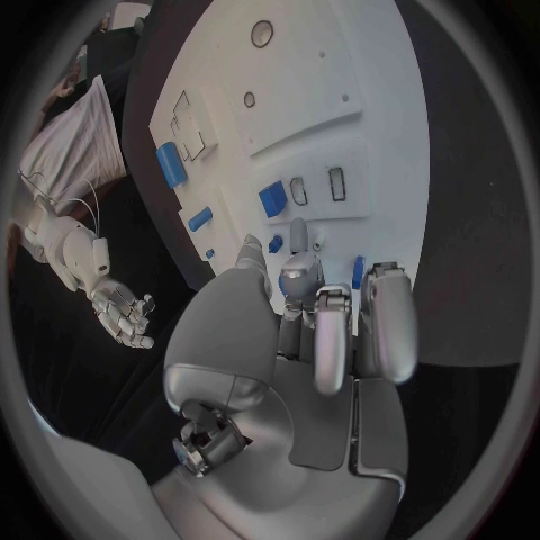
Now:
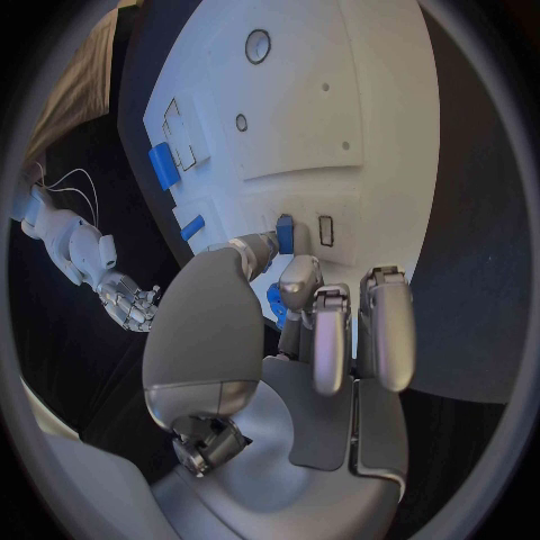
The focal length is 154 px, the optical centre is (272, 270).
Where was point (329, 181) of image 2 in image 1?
[334, 135]
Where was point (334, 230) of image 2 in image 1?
[345, 181]
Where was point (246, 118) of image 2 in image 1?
[254, 94]
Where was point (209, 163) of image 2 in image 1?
[217, 150]
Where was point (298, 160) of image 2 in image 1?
[304, 119]
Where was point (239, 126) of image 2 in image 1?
[247, 103]
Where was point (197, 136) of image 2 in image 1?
[205, 124]
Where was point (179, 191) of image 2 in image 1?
[185, 189]
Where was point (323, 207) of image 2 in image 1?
[332, 159]
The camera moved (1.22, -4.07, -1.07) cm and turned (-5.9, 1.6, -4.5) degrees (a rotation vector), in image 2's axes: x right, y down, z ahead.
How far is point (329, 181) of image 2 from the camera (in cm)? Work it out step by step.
In image 1: (334, 135)
Lens distortion: too large to triangulate
Estimated depth ~ 10.5 cm
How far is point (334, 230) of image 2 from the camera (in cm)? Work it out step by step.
In image 1: (345, 181)
Lens distortion: too large to triangulate
Estimated depth ~ 12.0 cm
